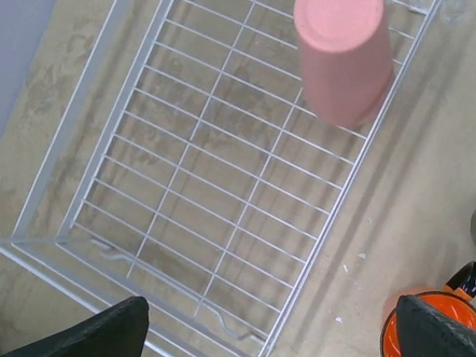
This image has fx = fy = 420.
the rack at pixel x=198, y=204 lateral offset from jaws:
left by 9.7cm
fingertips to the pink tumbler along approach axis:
20.9cm
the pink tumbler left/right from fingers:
right by 4.0cm
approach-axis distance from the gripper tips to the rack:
26.2cm
